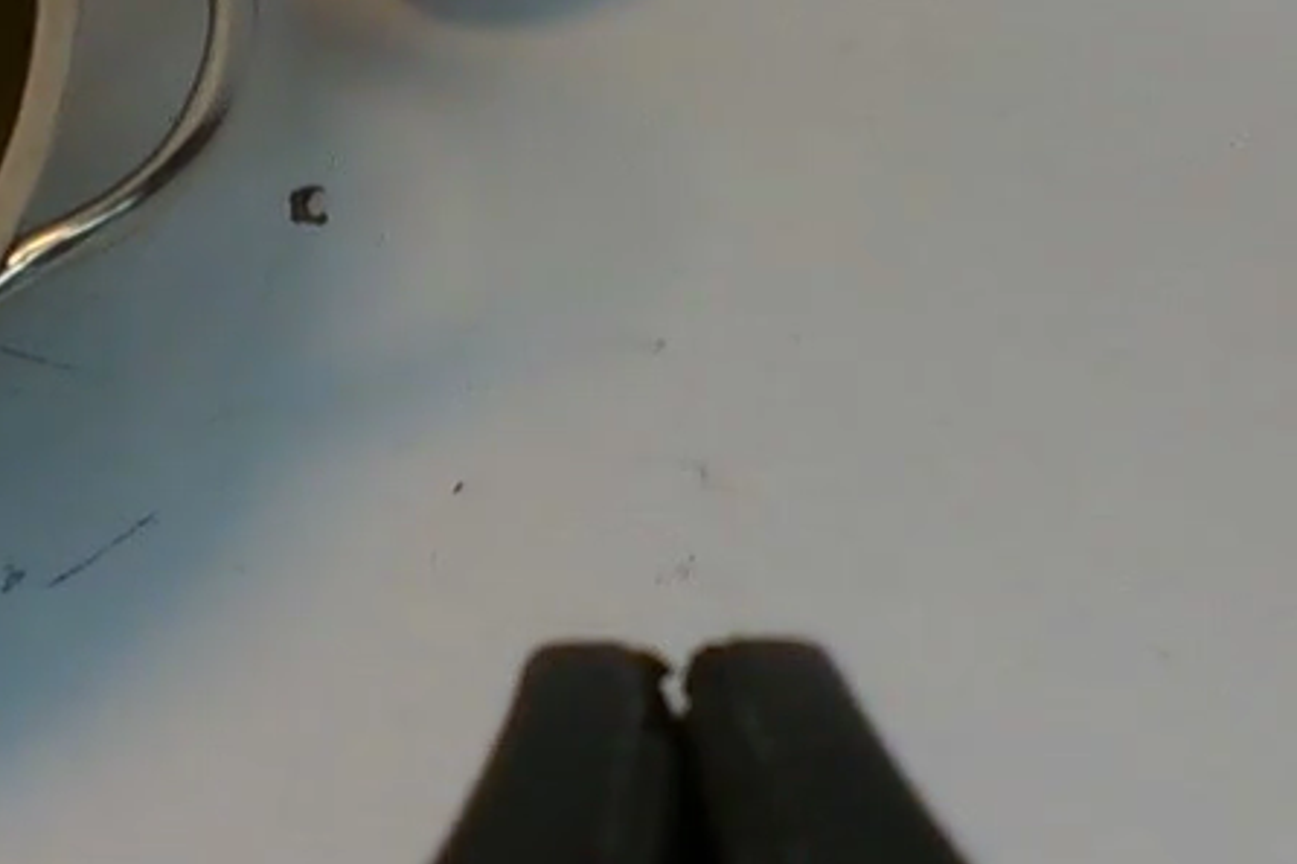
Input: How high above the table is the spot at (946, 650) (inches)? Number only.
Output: 0.0
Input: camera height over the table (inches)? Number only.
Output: 18.9
